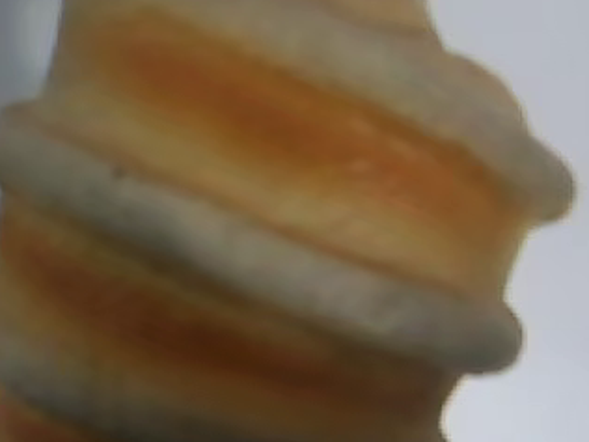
> In this picture, how far from the camera is the spot at pixel 502,418?
33.0 centimetres
> Estimate, in the real 3D scene, the distance from the spot at pixel 578,401 to the spot at pixel 573,230.
5.8 centimetres
> Guess how far the spot at pixel 461,439 is from the lens.
32.8 centimetres
> What's the distance to the spot at pixel 17,12 from the camera position?
31.5 centimetres
